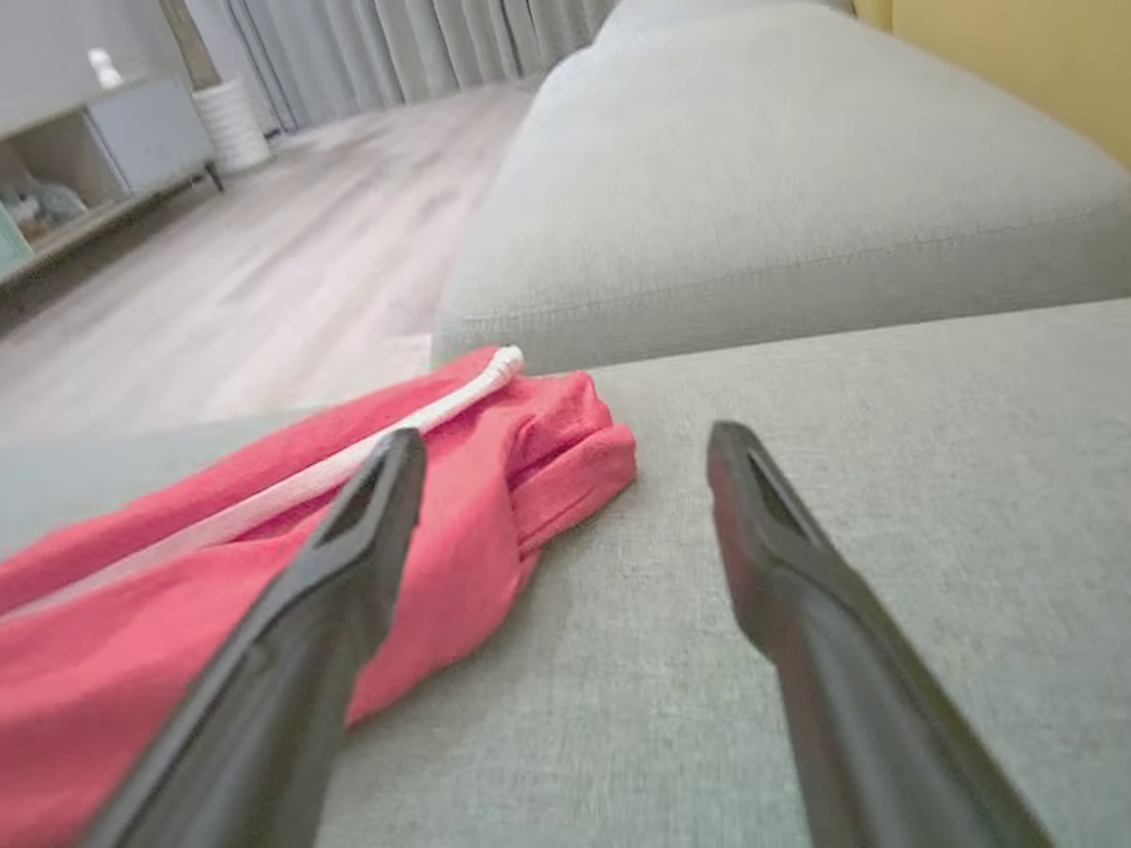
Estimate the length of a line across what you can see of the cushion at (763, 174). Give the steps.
True size ≈ 51.2 cm
Edges: (479, 212), (1074, 133)
Size in pixels = √((1074 - 479)² + (212 - 133)²) = 600 px
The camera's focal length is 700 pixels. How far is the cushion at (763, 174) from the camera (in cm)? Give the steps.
Distance from the camera = focal length · true size / size in pixels = 700 · 51.2 / 600 = 59.7 cm
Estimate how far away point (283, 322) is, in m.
1.537
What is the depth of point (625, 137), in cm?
73.6
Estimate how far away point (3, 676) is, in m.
0.207
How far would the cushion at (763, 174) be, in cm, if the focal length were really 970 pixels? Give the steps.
Distance from the camera = focal length · true size / size in pixels = 970 · 51.2 / 600 = 82.8 cm
